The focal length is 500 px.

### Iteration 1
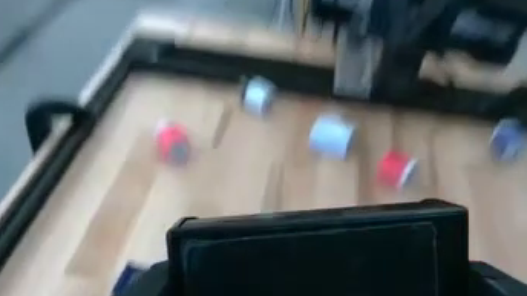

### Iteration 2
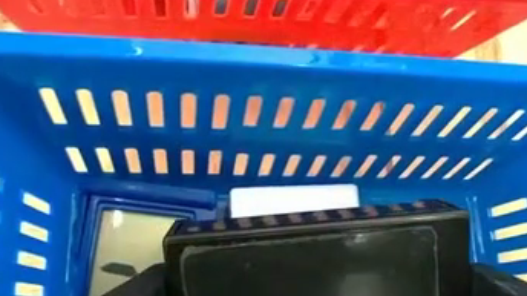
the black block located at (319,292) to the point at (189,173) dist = 52 millimetres
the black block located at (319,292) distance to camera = 101 millimetres
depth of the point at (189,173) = 135 millimetres

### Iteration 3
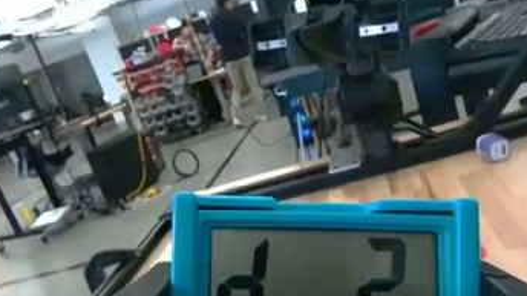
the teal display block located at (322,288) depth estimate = 93 millimetres
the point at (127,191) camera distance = 3998 millimetres
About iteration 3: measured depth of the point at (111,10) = 4971 millimetres
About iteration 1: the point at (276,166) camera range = 580 millimetres
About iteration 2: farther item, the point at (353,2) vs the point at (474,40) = the point at (474,40)
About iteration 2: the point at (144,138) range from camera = 120 millimetres
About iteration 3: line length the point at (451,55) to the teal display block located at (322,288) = 996 millimetres
